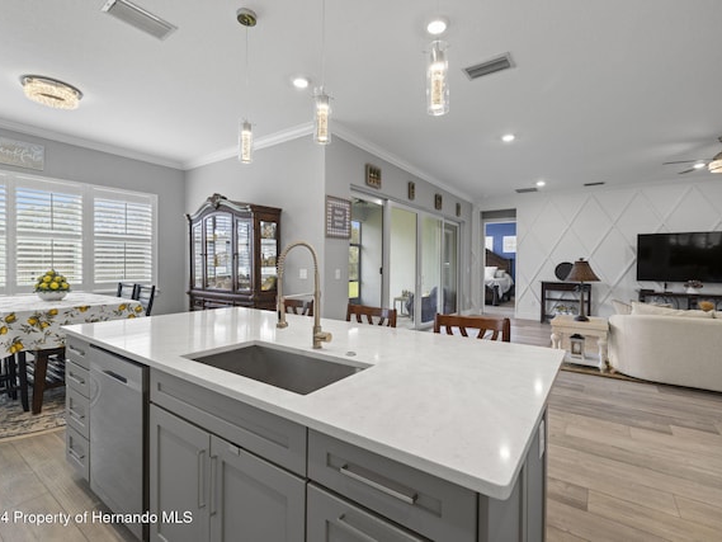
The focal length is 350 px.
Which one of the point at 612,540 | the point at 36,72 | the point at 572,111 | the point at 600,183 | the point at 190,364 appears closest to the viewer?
the point at 190,364

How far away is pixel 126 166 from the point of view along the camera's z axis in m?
4.74

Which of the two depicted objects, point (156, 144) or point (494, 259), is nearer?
point (156, 144)

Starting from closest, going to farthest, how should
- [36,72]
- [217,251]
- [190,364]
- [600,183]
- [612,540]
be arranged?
1. [190,364]
2. [612,540]
3. [36,72]
4. [217,251]
5. [600,183]

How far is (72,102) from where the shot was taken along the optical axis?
3.07m

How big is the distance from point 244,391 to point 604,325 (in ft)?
13.4

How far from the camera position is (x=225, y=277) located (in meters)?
4.18

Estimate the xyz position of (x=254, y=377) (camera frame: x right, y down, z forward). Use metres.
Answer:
(-0.51, 0.51, 1.67)

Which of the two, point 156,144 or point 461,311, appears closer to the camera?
point 156,144

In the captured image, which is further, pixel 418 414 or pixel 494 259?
pixel 494 259

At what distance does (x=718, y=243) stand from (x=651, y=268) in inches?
37.6

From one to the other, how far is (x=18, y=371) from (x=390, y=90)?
12.8ft

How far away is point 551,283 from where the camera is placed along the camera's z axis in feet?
22.4

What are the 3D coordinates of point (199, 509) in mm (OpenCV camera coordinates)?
(-542, 805, 1187)

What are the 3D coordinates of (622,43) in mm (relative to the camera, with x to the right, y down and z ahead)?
(1742, -1512, 2279)

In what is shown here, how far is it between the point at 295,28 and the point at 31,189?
3.84 meters

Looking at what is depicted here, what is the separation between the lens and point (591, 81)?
9.10 ft

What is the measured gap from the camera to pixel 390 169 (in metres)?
4.75

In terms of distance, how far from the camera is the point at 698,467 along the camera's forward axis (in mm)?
2024

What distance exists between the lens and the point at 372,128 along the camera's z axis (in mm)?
3828

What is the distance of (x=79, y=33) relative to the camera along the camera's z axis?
2.28m

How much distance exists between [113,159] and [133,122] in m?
1.18

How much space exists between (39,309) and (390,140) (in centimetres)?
368
